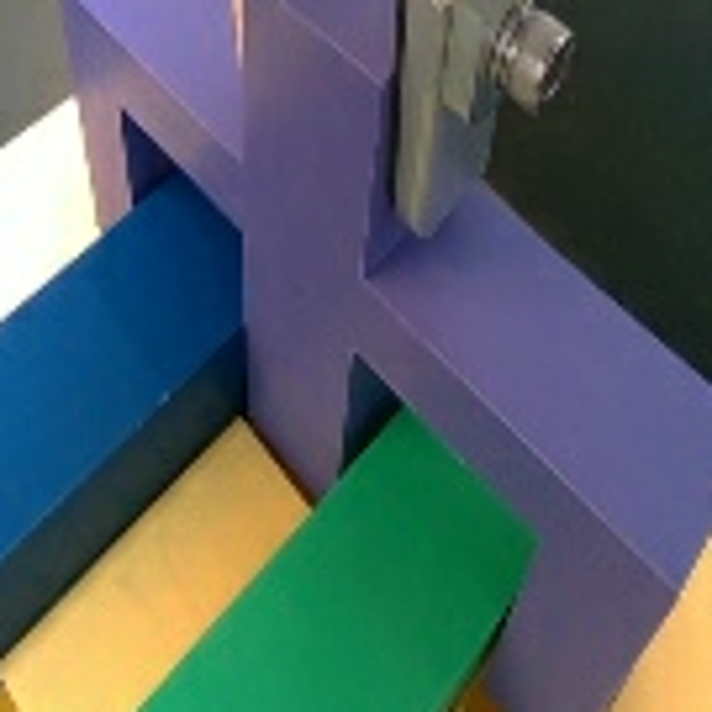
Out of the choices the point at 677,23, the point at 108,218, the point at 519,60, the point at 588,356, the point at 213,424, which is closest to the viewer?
the point at 519,60

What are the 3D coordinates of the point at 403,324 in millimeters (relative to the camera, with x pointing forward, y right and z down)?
(145, 8, -4)

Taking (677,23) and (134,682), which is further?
(677,23)

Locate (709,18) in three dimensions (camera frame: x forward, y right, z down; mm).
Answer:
(247, 106, -76)

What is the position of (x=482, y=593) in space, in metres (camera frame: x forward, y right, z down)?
(0.166, 0.025, 0.035)

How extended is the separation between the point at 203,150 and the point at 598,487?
0.090 meters

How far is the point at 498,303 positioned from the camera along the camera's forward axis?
0.487ft

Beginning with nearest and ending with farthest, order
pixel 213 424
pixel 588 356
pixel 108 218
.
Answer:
pixel 588 356
pixel 213 424
pixel 108 218

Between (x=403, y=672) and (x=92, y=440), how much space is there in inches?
2.84

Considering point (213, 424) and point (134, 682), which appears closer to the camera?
point (134, 682)

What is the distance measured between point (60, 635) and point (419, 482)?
8.2 cm

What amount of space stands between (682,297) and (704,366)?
0.063 ft

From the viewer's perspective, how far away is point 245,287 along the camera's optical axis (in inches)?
7.09

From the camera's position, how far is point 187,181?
201 mm

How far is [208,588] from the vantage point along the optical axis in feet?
0.616

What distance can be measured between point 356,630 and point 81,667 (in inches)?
2.45

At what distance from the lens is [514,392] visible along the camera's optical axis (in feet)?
0.459

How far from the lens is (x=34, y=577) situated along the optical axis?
0.171 m

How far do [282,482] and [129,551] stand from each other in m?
0.038

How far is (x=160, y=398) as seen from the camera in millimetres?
176

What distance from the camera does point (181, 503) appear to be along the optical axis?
0.639 feet

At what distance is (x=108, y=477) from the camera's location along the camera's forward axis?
0.174 metres
